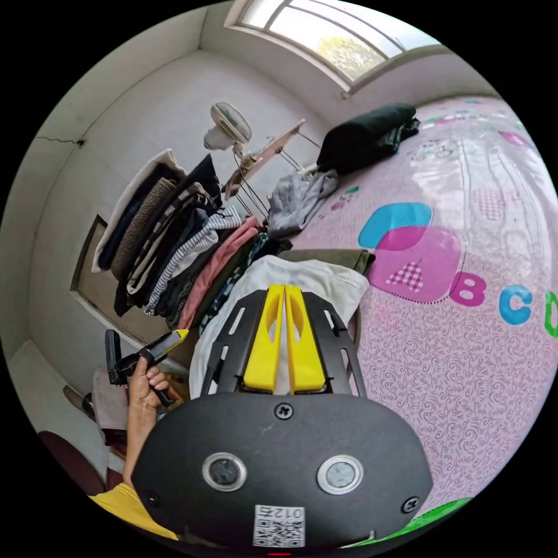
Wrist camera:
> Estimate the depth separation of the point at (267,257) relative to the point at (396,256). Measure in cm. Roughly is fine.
Roughly 22 centimetres.
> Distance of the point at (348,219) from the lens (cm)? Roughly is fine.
41 centimetres or so.
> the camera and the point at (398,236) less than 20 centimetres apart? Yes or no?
No
